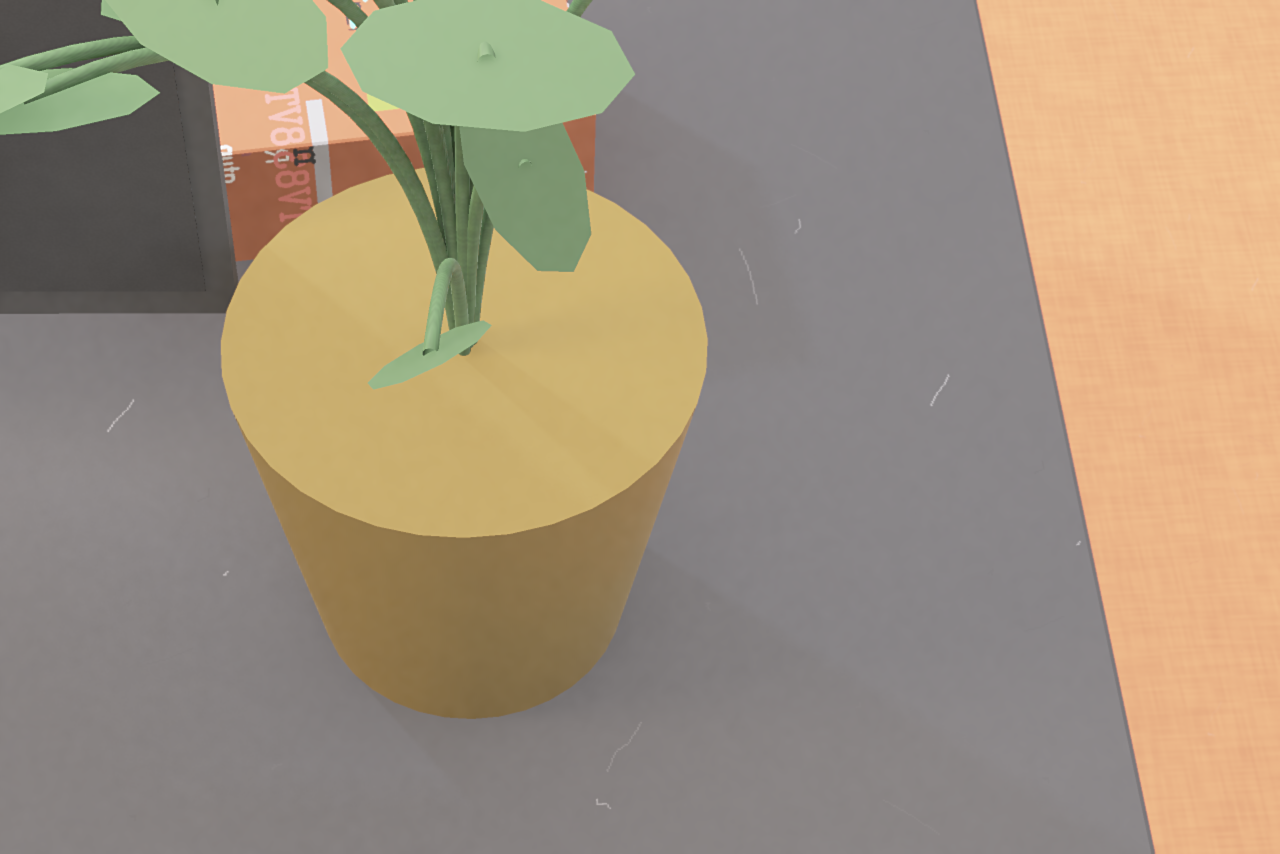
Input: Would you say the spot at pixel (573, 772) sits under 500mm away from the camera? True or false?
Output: false
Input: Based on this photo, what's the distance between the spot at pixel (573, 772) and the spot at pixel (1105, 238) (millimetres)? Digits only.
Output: 1084
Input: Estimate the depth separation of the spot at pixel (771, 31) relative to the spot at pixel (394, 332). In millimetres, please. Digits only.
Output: 269
